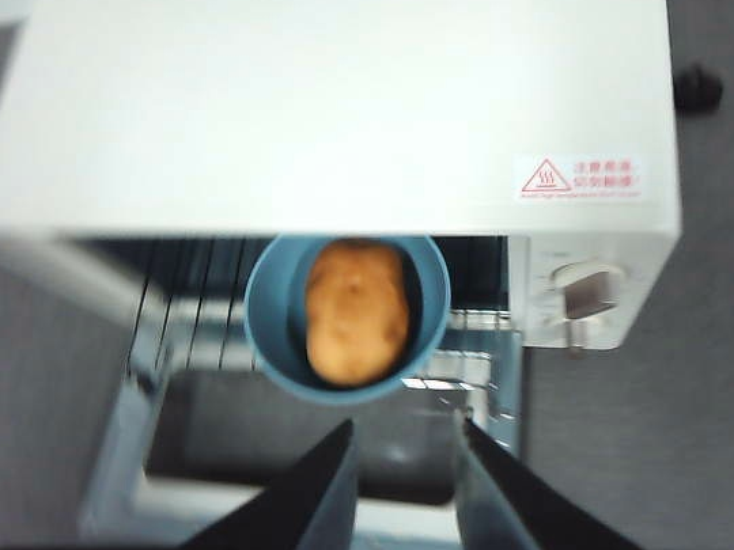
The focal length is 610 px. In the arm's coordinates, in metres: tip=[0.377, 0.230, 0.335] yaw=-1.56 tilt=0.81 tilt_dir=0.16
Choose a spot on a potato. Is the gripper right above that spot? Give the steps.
Potato: at (358, 310)
Where the gripper would land: (480, 540)
Gap right in the picture ≈ -0.056 m
Gap up in the picture ≈ 0.110 m
Picture right, in the arm's axes = (cos(yaw), sin(yaw)) = (cos(-1.56), sin(-1.56)) = (0.011, -1.000)
Picture up, in the arm's axes = (-sin(yaw), cos(yaw)) = (1.000, 0.011)
Move = gap right * picture right + gap up * picture up = -0.056 * (0.011, -1.000) + 0.110 * (1.000, 0.011) = (0.109, 0.057) m
New position = tip + move = (0.377, 0.230) + (0.109, 0.057) = (0.486, 0.287) m
Distance to move = sqrt(0.109^2 + 0.057^2) = 0.123 m
Lined up (within 0.02 m)? 0.123 >= 0.02, so no
